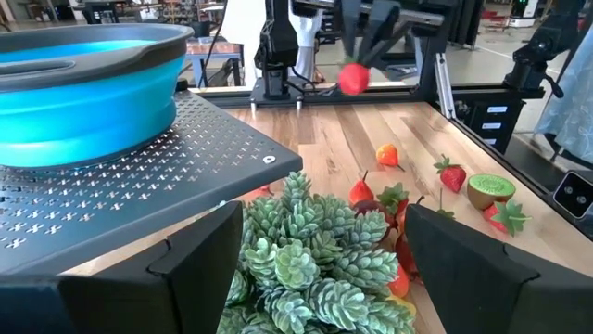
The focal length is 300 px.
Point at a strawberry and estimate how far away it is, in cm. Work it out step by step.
Location: (451, 172)
Opposite edges: (438, 162), (462, 184)
Span in the image = √((462 - 438)² + (184 - 162)²) = 33 px
True span ≈ 4.4 cm
Depth = focal length × true span / span in the image = 300 × 4.4 / 33 = 40.0 cm
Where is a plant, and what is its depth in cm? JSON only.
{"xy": [313, 274], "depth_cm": 14.1}
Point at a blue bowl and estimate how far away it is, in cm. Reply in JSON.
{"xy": [89, 74], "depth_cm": 15.6}
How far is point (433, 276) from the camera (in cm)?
8.8
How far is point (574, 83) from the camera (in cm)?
211.3
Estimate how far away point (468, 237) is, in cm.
7.8
